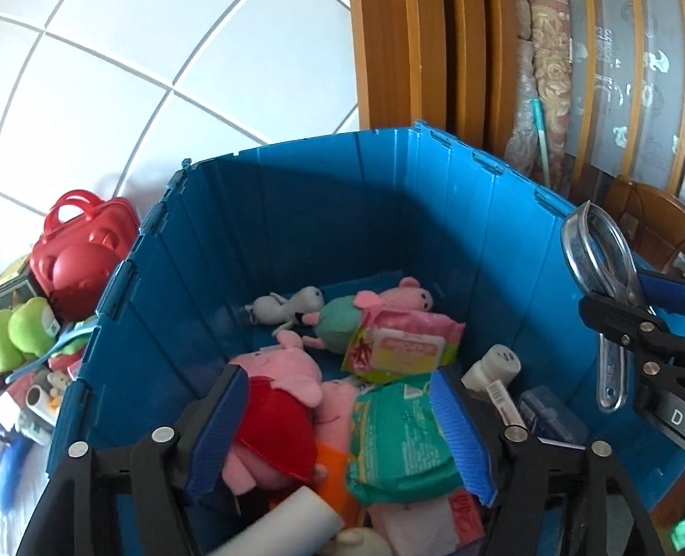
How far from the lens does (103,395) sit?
0.134 metres

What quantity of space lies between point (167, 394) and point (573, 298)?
1.166 ft

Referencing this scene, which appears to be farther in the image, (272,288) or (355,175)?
(272,288)

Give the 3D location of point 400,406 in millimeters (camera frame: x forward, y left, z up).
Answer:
(258, -51, -111)

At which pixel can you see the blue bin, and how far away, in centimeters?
[295,222], 55.1 centimeters

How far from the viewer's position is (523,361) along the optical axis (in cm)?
31.4

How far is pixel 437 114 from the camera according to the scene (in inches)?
27.58

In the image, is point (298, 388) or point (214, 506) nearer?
point (214, 506)

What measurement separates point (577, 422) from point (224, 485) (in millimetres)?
331

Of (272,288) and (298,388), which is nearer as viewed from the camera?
(298,388)

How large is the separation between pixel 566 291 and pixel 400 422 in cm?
19.3

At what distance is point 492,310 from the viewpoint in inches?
14.54

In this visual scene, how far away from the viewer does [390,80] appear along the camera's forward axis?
0.646m

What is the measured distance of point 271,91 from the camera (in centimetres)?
66.0

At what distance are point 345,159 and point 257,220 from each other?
182 millimetres

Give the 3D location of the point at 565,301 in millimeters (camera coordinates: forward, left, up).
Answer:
(247, -210, -21)

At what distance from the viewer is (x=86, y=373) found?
5.08 inches

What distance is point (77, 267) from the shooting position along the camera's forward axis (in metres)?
0.512
